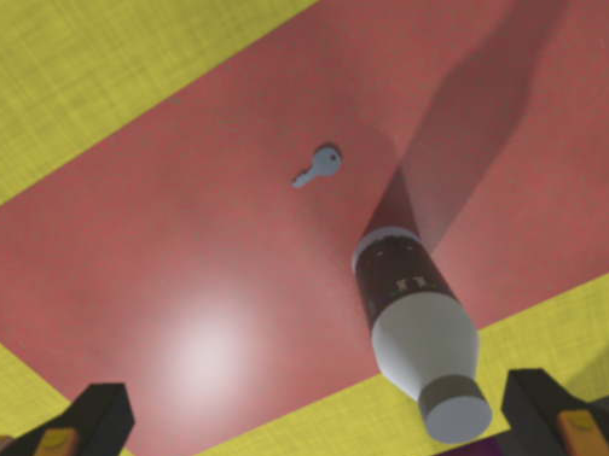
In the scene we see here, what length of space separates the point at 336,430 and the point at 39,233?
0.31m

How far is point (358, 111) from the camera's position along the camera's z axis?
27.0 centimetres

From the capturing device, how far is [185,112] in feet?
0.88

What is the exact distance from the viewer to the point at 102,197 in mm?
290

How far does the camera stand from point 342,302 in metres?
0.33

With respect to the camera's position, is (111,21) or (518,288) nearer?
(111,21)

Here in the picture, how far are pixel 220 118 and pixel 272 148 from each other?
3.8 centimetres

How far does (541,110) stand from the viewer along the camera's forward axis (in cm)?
27.2

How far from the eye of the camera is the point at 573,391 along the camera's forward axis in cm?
37.7

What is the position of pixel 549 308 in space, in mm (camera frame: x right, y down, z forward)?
(208, 68, 337)

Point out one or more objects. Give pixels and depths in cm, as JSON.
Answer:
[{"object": "key", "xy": [320, 165], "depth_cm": 28.1}, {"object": "bottle", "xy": [421, 333], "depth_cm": 19.9}]

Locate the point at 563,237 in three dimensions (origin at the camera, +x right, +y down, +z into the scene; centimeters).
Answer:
(20.1, 0.7, 31.0)

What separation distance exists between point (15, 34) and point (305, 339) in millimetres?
285

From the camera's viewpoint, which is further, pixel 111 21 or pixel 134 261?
pixel 134 261

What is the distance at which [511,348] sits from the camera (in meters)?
0.35

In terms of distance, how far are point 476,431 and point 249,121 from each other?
21.9 cm

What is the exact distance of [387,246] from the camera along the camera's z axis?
276 millimetres
